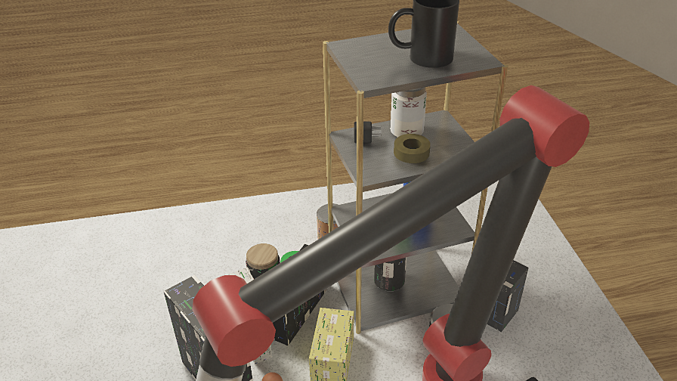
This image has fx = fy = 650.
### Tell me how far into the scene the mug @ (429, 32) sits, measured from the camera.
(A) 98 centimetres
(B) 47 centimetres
A

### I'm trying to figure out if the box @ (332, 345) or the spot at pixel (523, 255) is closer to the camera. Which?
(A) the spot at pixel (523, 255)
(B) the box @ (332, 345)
B

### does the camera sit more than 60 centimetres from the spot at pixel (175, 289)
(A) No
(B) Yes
B

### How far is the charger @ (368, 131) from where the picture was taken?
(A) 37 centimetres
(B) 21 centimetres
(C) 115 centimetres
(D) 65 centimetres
C

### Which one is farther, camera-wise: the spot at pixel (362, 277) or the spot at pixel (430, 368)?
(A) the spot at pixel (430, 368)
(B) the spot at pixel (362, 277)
B

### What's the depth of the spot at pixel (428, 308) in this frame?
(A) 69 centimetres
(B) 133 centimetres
B

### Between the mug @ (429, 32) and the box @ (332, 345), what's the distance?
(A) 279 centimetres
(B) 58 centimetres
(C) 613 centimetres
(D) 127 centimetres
B

